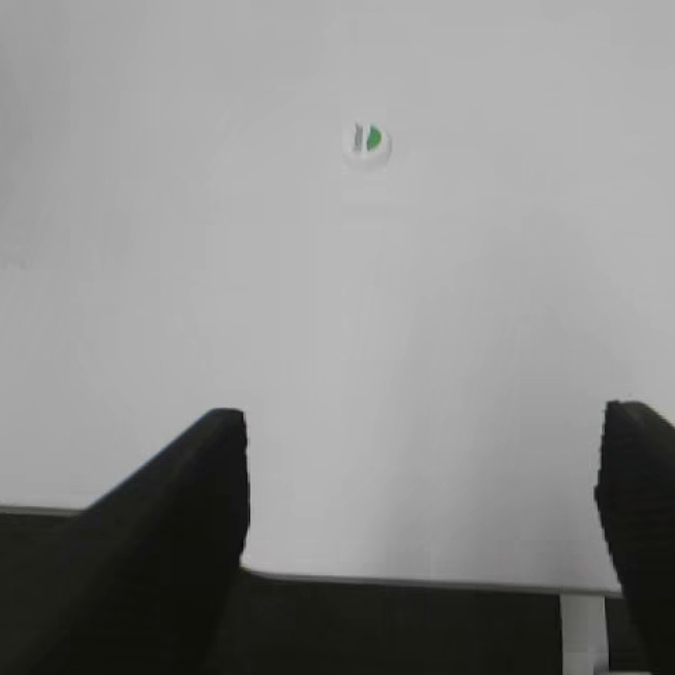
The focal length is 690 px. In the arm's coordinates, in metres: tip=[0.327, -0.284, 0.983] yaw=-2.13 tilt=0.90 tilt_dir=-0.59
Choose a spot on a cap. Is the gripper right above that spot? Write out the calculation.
Cap: at (367, 141)
Spot straight below the gripper: (403, 585)
Error right in the image ≈ -0.023 m
Error up in the image ≈ 0.256 m
Image right, in the arm's axes = (cos(yaw), sin(yaw)) = (cos(-2.13), sin(-2.13)) = (-0.531, -0.848)
Image up, in the arm's axes = (-sin(yaw), cos(yaw)) = (0.848, -0.531)
Move = error right × image right + error up × image up = -0.023 × (-0.531, -0.848) + 0.256 × (0.848, -0.531) = (0.229, -0.116) m
New position = tip + move = (0.327, -0.284) + (0.229, -0.116) = (0.556, -0.400) m
Length of the move = √(0.229² + (-0.116)²) = 0.257 m
Lined up (within 0.02 m)? 0.257 ≥ 0.02, so no
